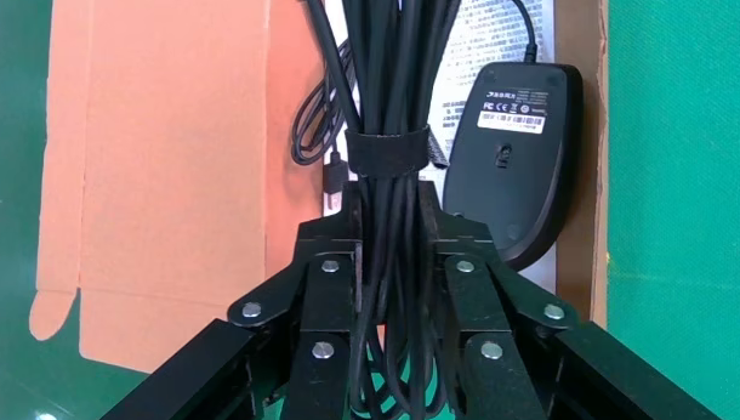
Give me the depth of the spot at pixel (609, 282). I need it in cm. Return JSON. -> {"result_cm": 24.4}
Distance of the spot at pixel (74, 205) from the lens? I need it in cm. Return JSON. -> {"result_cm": 39.1}
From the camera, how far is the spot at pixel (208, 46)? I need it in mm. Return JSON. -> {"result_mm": 317}
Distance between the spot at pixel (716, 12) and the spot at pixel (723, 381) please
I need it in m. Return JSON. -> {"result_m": 0.154}
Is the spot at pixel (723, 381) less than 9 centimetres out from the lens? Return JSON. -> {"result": false}
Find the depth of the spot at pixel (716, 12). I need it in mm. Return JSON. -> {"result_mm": 219}
